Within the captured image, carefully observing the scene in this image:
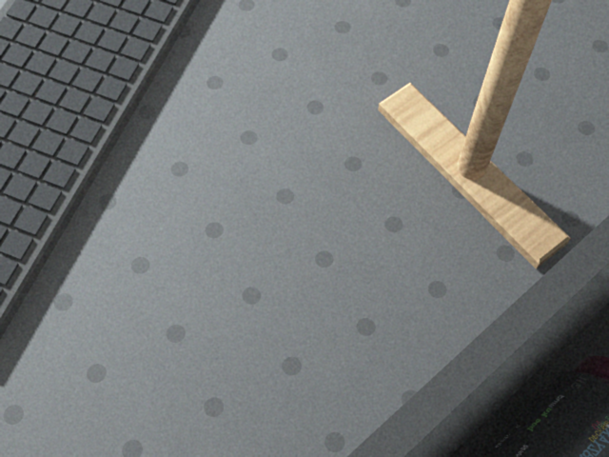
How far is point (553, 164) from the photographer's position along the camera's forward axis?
630 mm

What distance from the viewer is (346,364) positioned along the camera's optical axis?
0.56m

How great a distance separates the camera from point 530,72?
0.67 m

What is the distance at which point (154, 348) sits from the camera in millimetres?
564

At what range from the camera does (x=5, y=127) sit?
617 millimetres

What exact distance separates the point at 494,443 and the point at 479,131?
0.632 ft

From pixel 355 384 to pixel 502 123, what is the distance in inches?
7.30

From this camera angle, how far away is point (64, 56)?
0.65 meters

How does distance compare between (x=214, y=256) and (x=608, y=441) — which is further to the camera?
(x=214, y=256)

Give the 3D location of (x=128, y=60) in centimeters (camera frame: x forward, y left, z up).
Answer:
(64.4, 12.7, 12.1)

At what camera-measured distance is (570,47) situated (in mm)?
677

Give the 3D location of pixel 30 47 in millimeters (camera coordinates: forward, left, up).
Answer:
(651, 199, 132)

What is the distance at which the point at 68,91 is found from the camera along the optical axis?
0.63 metres

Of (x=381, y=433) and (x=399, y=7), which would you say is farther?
(x=399, y=7)

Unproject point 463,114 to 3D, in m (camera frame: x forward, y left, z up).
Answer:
(0.648, -0.115, 0.082)

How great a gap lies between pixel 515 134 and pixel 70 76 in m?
0.32

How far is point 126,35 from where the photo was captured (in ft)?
2.15

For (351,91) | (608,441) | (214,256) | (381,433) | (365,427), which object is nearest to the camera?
(381,433)

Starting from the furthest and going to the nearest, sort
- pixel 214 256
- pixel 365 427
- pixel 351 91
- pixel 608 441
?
pixel 351 91 > pixel 214 256 > pixel 365 427 > pixel 608 441

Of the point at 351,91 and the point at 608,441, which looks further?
the point at 351,91

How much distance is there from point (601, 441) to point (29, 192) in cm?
38.6

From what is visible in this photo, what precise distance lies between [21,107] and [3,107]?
0.01m

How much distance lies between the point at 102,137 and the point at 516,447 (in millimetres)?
342
